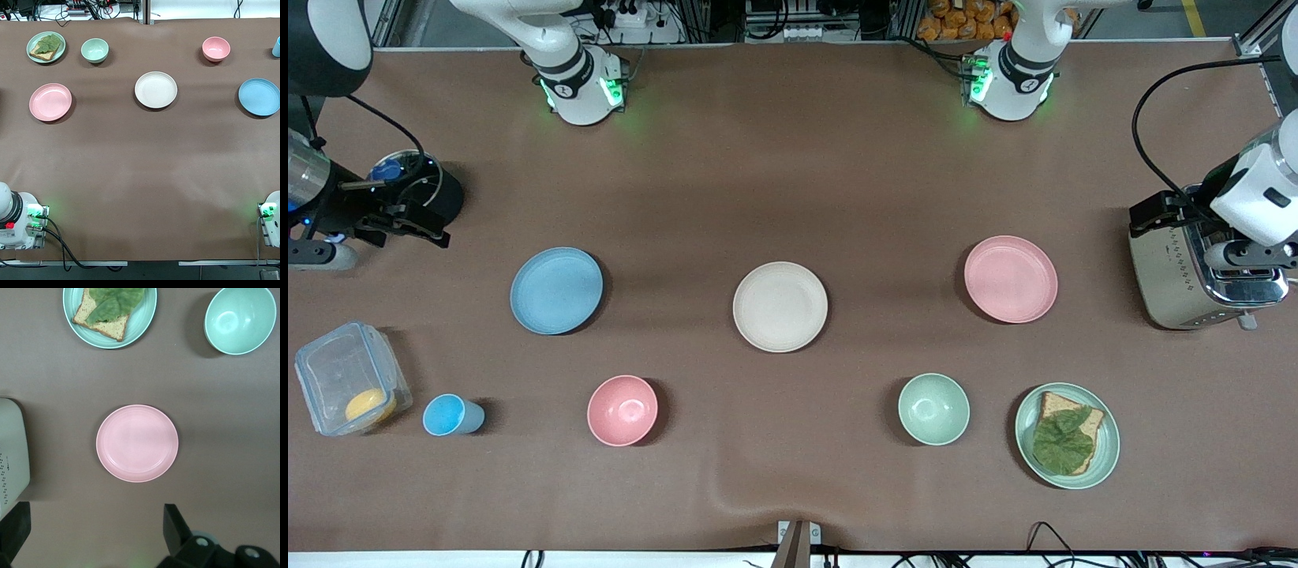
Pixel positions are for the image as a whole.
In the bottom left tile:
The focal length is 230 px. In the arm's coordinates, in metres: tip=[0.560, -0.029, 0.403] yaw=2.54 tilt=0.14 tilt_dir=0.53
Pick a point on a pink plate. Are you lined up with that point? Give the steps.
Pink plate: at (137, 442)
Going straight down, the gripper lands at: (117, 420)
Error right in the picture ≈ 0.050 m
Error up in the picture ≈ -0.057 m
Picture right, in the arm's axes = (cos(yaw), sin(yaw)) = (cos(2.54), sin(2.54)) = (-0.824, 0.566)
Picture up, in the arm's axes = (-sin(yaw), cos(yaw)) = (-0.566, -0.824)
Move = error right × picture right + error up × picture up = 0.050 × (-0.824, 0.566) + (-0.057) × (-0.566, -0.824) = (-0.009, 0.075) m
New position = tip + move = (0.560, -0.029) + (-0.009, 0.075) = (0.551, 0.046) m
Length of the move = √((-0.009)² + 0.075²) = 0.076 m
Lined up (within 0.02 m)? 0.076 ≥ 0.02, so no
